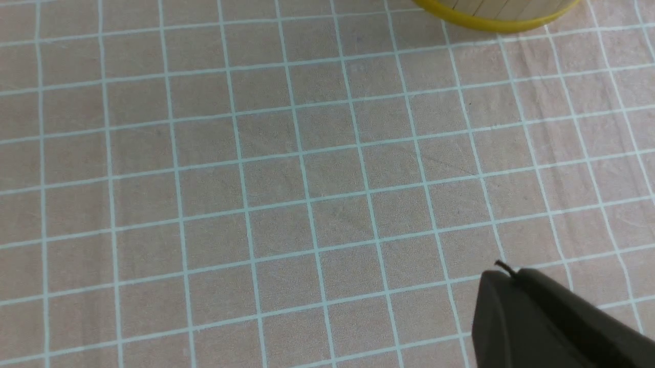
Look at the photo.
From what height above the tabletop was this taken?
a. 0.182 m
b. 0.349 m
b.
